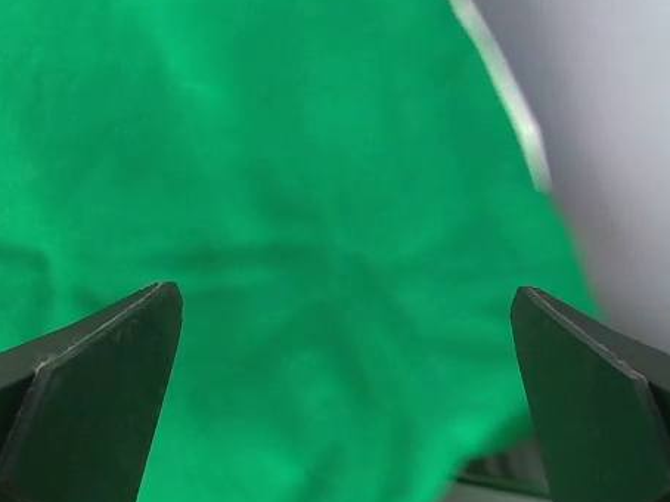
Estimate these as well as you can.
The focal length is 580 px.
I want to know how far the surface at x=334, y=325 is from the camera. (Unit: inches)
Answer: 7.7 inches
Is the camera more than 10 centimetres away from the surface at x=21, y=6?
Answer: Yep
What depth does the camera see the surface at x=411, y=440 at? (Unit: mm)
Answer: 194 millimetres
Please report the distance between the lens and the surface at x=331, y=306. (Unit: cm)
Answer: 19.7 centimetres
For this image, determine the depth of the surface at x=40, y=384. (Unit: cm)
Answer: 8.6 centimetres
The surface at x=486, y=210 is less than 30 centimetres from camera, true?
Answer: Yep
